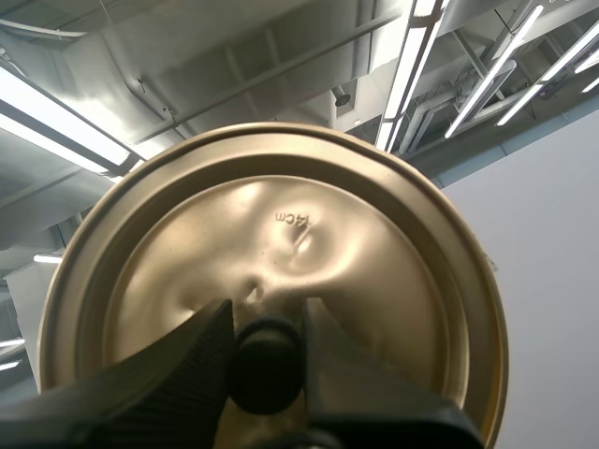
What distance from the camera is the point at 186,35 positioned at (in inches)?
52.63

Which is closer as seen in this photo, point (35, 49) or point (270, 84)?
point (35, 49)

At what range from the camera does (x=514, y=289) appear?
1.168ft

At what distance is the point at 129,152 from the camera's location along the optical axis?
59.80 inches

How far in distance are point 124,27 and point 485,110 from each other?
360.2cm

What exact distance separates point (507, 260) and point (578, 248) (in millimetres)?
67

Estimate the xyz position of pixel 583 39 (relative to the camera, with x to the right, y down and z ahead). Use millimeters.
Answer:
(2037, -1309, 2641)

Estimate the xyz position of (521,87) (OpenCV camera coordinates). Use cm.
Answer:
(225.0, -136.3, 373.6)

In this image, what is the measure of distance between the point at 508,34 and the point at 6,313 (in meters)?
4.332

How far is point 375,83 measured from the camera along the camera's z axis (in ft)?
8.287

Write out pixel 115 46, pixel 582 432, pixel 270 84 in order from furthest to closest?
1. pixel 270 84
2. pixel 115 46
3. pixel 582 432

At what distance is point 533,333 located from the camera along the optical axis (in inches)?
13.43

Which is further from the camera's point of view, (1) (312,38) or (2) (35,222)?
(2) (35,222)

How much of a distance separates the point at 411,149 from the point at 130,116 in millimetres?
3345

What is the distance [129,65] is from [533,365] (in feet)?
5.019

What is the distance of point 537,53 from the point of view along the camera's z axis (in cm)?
345.7

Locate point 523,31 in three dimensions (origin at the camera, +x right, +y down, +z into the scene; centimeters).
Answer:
(127.7, -109.4, 210.2)

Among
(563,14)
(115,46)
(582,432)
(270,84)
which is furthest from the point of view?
(563,14)

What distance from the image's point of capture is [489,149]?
4.017m

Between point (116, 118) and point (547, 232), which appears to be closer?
point (547, 232)

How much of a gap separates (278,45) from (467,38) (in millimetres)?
1702

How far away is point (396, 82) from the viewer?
199.7 centimetres

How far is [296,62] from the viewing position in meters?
1.644
